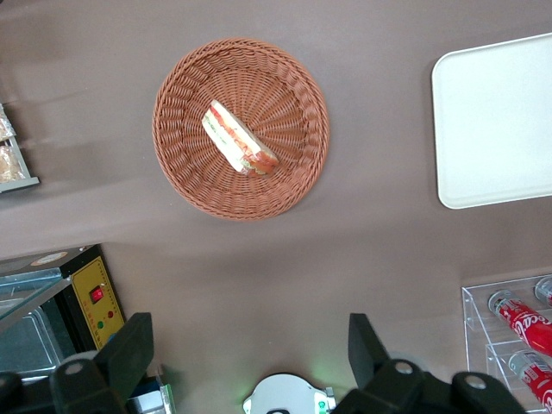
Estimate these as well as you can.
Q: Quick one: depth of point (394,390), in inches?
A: 3.7 inches
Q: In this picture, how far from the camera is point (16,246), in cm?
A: 68.9 centimeters
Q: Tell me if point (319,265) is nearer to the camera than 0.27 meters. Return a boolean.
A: false
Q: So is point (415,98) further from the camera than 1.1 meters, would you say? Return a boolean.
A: false
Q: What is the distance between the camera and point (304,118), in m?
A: 0.576 meters
